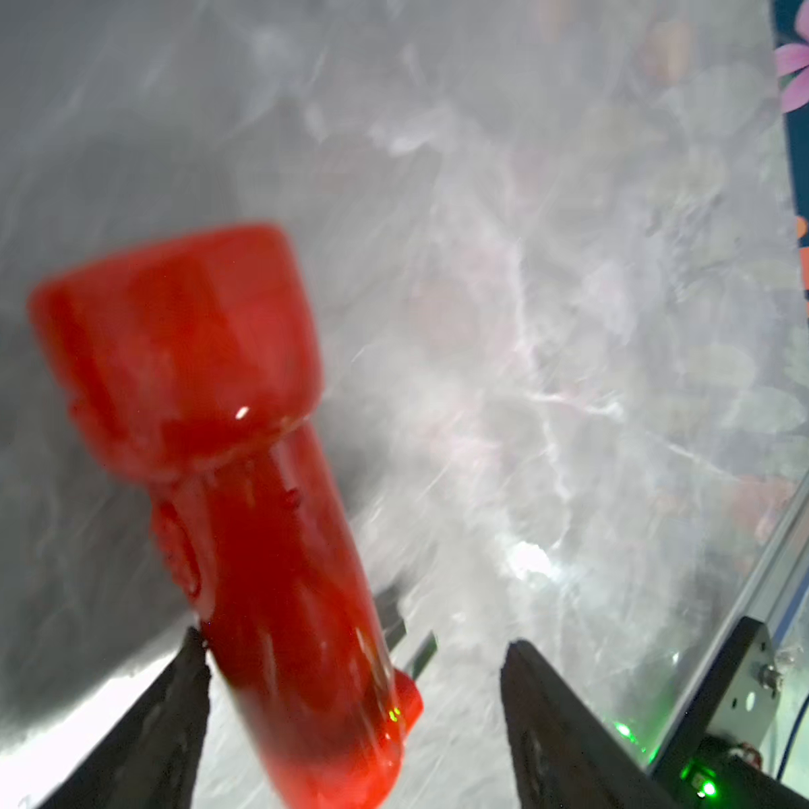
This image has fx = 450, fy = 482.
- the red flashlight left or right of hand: left
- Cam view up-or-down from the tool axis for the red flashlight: up
